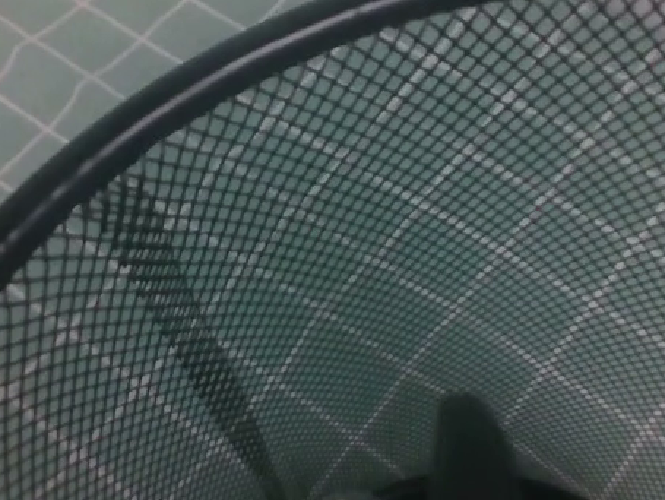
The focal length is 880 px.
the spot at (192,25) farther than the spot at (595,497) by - 6 inches
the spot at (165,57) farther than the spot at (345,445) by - 5 inches
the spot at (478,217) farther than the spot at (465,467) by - 14 inches
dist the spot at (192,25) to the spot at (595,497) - 14 inches
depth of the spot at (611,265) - 18 inches
